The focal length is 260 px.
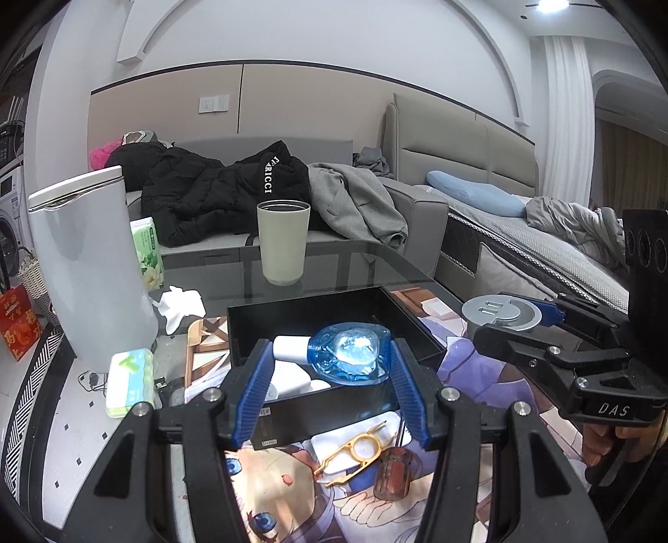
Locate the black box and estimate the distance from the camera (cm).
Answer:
[317,309], 27.4 cm

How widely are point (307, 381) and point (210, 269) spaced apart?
1.098 feet

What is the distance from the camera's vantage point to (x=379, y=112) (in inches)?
52.77

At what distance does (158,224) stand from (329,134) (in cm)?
107.9

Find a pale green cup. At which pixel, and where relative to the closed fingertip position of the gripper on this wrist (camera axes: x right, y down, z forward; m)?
(283, 242), offset (-0.075, -0.088, 0.255)

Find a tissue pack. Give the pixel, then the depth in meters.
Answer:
(146, 250), 0.328 meters

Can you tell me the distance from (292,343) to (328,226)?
82.8 cm

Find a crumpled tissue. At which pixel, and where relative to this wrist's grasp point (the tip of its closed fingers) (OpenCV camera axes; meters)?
[179, 303], offset (-0.219, 0.003, 0.191)

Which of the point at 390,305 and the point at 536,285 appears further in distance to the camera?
the point at 536,285

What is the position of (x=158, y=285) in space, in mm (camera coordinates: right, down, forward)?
(-297, 14, 367)

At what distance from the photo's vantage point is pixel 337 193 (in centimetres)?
87.6

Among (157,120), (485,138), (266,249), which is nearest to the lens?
(266,249)

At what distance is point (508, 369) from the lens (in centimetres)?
26.9

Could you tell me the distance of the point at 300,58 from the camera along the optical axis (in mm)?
1067

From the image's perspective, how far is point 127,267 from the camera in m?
0.226

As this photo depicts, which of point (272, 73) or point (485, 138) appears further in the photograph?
point (485, 138)

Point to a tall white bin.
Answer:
(88,267)

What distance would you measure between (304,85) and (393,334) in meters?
1.471

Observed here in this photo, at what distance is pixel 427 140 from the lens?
1.374 metres

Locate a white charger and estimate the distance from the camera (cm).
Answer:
[292, 376], 21.9 cm

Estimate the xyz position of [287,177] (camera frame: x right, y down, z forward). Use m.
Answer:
(-0.146, -0.327, 0.784)

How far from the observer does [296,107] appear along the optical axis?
3.979ft

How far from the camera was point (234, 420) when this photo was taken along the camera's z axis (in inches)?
2.56
